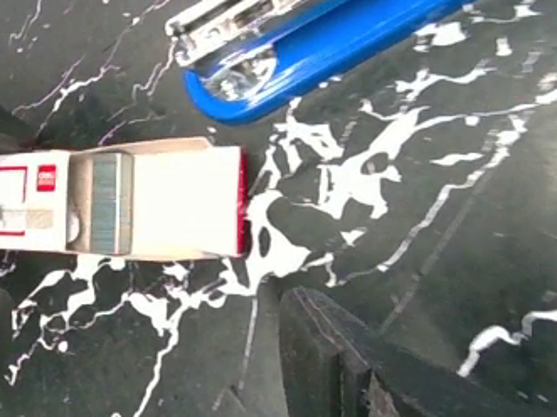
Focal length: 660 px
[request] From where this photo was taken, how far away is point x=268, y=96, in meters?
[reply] 0.212 meters
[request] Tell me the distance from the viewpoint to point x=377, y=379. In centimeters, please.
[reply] 9.3 centimeters
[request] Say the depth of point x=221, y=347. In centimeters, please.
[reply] 22.2 centimeters
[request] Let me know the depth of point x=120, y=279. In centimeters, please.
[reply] 24.0 centimeters
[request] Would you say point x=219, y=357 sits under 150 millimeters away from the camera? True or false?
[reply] false
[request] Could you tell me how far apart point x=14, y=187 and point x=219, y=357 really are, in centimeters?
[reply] 9.9 centimeters
